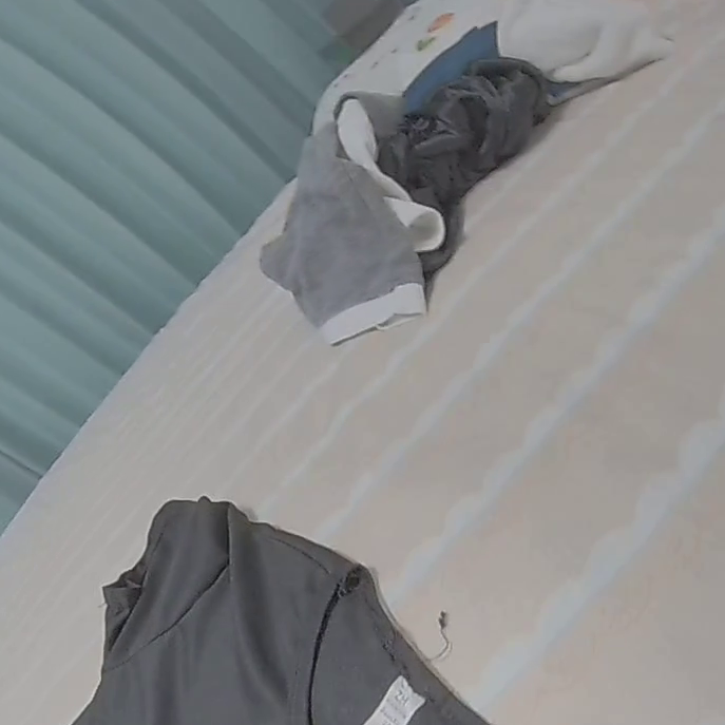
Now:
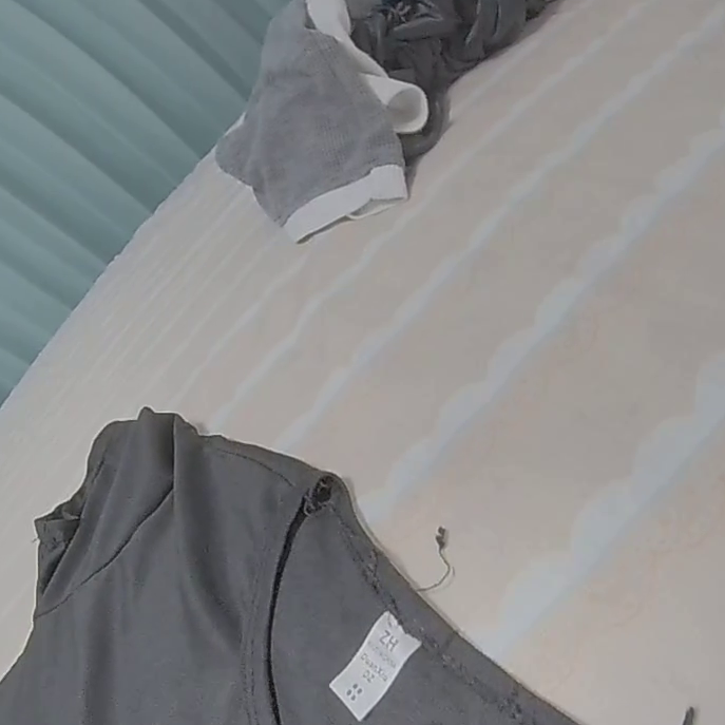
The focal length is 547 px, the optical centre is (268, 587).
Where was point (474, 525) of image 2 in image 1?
[467, 610]
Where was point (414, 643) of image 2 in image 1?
[420, 700]
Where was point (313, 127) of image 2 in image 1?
[344, 245]
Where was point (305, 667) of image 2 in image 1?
[338, 718]
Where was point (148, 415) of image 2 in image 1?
[205, 502]
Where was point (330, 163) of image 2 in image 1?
[360, 279]
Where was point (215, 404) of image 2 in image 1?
[263, 493]
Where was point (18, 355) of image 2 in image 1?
[66, 416]
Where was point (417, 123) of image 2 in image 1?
[435, 242]
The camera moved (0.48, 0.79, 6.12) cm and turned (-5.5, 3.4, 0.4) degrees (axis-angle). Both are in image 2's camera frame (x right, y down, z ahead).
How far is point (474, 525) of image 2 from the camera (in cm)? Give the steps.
Match in image 1: (467, 610)
Lens distortion: too large to triangulate
Depth by eye: about 17.3 cm
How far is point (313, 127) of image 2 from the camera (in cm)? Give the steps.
Match in image 1: (344, 245)
Lens distortion: too large to triangulate
Depth by eye: about 31.7 cm
